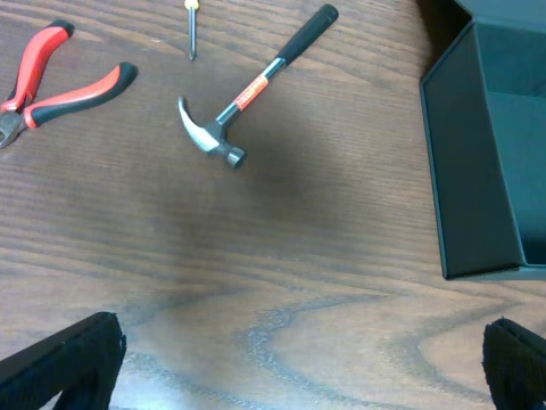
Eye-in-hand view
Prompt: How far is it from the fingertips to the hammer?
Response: approximately 206 mm

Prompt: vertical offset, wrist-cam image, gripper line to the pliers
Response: 17 mm up

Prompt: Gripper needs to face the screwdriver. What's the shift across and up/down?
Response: 93 mm to the left, then 71 mm up

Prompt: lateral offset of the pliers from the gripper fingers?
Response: 192 mm to the left

